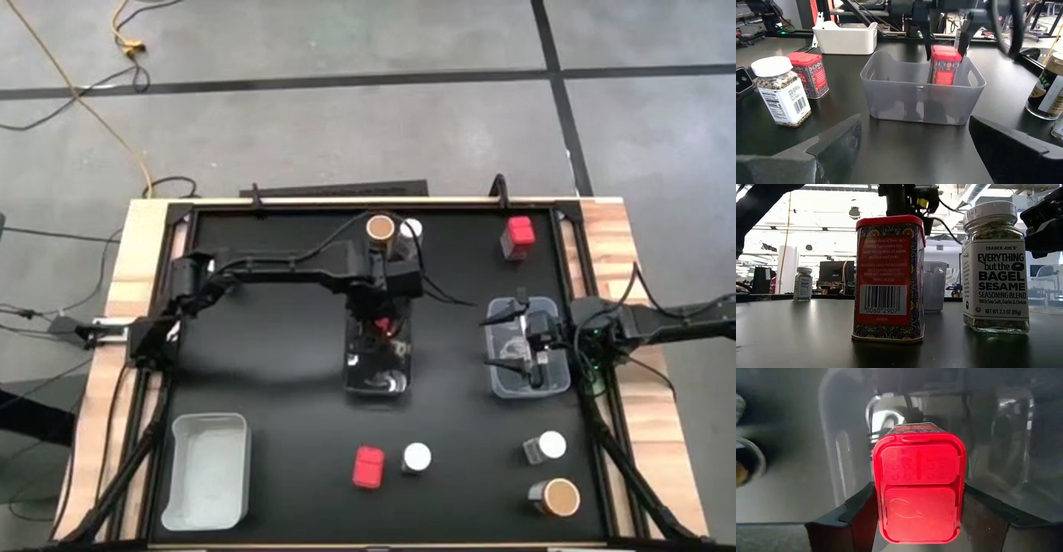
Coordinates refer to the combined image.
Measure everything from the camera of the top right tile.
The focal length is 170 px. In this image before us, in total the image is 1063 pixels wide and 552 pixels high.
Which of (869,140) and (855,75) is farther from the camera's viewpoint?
(855,75)

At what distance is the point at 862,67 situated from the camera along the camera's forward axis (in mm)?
507

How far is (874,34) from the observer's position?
0.586m

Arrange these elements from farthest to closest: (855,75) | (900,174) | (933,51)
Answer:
1. (855,75)
2. (933,51)
3. (900,174)

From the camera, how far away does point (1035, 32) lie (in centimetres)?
326.1

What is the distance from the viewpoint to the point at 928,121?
12.00 inches

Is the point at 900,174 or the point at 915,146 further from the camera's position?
the point at 915,146

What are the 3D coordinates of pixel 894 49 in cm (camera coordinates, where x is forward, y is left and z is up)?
(65.1, 3.1, 16.8)

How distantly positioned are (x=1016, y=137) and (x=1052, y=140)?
0.977 ft

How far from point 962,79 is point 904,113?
15.1 cm

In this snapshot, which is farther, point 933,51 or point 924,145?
point 933,51

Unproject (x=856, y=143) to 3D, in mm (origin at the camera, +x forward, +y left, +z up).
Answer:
(98, 27, -30)

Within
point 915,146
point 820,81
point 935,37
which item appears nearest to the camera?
point 915,146

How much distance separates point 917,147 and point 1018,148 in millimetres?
204

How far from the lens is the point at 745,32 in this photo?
68.8 centimetres

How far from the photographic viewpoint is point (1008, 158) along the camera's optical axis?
7.4 centimetres

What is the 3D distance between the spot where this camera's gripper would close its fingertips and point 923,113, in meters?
0.188

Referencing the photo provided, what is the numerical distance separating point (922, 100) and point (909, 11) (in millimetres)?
145

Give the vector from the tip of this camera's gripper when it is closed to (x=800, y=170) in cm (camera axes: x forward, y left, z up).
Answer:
(-5.8, 4.2, -0.6)

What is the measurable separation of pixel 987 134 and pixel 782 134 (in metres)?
0.310

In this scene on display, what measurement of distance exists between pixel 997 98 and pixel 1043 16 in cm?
454.5

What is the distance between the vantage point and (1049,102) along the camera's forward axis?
0.300 meters

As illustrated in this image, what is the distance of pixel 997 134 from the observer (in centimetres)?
8.0

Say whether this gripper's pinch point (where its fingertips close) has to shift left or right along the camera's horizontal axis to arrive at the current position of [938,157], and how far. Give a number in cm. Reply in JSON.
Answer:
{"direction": "right", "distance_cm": 4.4}

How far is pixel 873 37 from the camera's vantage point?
1.902ft

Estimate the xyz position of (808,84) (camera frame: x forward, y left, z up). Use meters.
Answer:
(0.338, 0.192, 0.016)

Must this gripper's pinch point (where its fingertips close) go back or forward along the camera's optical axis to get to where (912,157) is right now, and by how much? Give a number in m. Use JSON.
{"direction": "forward", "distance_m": 0.136}
